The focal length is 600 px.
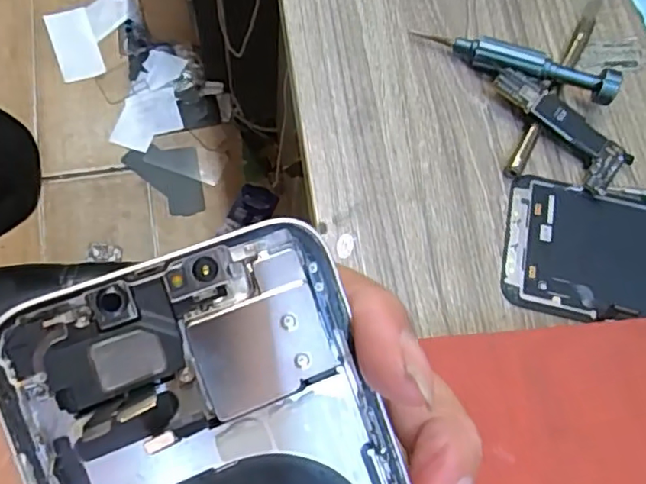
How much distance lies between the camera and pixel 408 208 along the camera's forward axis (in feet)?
0.943

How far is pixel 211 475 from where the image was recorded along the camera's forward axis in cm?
12.8

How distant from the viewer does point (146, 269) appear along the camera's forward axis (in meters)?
0.121

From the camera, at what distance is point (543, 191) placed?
0.962 feet

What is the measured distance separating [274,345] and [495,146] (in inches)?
8.47

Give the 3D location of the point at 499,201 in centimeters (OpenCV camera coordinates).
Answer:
(8.7, -2.0, 29.3)

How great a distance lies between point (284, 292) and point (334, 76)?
0.677 ft

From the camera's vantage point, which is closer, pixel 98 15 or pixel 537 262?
pixel 537 262

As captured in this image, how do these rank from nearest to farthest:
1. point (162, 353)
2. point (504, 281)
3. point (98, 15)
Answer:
1. point (162, 353)
2. point (504, 281)
3. point (98, 15)

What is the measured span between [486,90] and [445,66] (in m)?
0.025

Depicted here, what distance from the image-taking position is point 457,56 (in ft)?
1.043

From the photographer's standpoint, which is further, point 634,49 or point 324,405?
point 634,49

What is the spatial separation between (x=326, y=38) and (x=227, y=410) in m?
0.240

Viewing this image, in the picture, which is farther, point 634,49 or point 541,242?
point 634,49

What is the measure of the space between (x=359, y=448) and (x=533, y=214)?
7.46 inches

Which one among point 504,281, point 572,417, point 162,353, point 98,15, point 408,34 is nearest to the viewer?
point 162,353

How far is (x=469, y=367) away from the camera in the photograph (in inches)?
8.66

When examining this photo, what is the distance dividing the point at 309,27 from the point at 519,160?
13.0 cm

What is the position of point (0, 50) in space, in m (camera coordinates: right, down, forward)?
(-0.645, -0.384, 1.197)

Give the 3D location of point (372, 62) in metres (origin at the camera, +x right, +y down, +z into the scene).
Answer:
(0.026, -0.094, 0.315)

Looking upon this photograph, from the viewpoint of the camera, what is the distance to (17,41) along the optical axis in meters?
1.196

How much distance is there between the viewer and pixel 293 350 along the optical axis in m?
0.128

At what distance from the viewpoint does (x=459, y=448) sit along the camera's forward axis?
5.51 inches
